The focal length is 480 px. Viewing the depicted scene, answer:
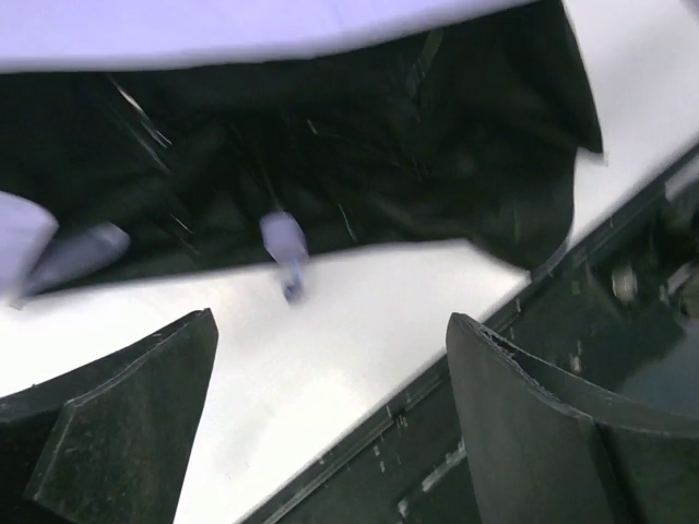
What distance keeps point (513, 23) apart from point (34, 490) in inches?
19.42

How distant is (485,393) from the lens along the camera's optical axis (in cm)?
10.8

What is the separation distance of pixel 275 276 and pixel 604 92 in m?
0.436

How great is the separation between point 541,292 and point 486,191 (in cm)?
12.1

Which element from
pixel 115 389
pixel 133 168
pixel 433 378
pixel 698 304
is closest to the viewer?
pixel 115 389

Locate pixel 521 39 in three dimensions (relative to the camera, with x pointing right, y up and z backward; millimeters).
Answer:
(163, 211, -449)

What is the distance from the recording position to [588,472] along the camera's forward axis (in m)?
0.062

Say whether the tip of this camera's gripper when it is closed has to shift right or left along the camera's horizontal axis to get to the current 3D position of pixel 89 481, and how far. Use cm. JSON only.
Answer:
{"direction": "left", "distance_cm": 3.8}

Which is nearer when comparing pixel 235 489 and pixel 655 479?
pixel 655 479

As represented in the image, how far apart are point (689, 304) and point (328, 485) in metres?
0.434

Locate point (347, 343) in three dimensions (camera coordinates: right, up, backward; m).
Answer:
(-0.002, -0.077, -0.451)

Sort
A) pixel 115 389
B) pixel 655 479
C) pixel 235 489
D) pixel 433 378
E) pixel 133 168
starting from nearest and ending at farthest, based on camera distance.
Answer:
pixel 655 479 < pixel 115 389 < pixel 133 168 < pixel 235 489 < pixel 433 378

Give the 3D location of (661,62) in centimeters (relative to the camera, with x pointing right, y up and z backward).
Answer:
(37.8, 24.2, -57.3)

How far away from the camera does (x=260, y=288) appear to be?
445mm

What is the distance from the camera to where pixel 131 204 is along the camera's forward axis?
1.237ft

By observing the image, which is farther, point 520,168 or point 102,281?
point 520,168

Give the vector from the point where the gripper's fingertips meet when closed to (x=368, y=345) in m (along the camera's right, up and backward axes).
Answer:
(0.024, -0.062, -0.305)

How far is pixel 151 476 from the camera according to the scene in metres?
0.101

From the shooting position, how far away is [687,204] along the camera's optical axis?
471 millimetres

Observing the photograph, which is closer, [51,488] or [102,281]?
[51,488]

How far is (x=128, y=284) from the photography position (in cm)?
42.5

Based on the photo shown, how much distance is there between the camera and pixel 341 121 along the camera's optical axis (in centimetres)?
46.0

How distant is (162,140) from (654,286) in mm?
510

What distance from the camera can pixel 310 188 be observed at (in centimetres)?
46.5

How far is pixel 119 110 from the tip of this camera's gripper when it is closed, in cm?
22.8

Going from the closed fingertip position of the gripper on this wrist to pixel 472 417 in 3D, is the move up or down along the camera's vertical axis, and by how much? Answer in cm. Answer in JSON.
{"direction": "down", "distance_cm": 2.1}

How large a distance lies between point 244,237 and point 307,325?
0.336 feet
